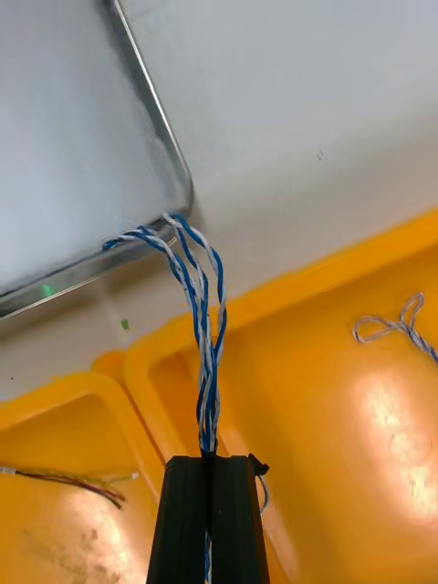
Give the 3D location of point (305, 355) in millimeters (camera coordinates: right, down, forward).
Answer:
(71, 48, 271)

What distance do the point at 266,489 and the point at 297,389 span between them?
0.090 m

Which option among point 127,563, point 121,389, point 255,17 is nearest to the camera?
point 121,389

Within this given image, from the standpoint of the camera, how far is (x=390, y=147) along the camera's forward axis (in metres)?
0.247

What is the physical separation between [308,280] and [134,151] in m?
0.154

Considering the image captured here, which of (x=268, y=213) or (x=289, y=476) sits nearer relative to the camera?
(x=268, y=213)

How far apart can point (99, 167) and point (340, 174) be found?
173 mm

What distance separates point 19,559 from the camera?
0.322 m

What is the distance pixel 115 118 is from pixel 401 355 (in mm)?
269

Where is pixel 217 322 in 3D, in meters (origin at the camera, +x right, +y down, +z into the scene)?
(0.004, 0.018, 0.208)

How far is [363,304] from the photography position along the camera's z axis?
0.260 metres

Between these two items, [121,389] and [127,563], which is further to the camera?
[127,563]

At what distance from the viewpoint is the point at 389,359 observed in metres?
0.265

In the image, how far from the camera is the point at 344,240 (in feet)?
0.852

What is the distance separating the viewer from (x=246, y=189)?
26.0 cm

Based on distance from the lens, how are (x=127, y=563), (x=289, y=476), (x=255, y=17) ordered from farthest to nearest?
(x=127, y=563)
(x=289, y=476)
(x=255, y=17)

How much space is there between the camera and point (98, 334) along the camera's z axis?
287 millimetres

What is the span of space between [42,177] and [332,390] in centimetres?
26.9

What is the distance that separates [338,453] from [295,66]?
0.287 metres

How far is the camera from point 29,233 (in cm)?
27.1

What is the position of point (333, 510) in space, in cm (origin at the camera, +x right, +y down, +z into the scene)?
(9.9, 17.7, 28.8)

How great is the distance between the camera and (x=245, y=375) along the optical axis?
27.8cm

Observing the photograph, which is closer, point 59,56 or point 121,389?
point 121,389
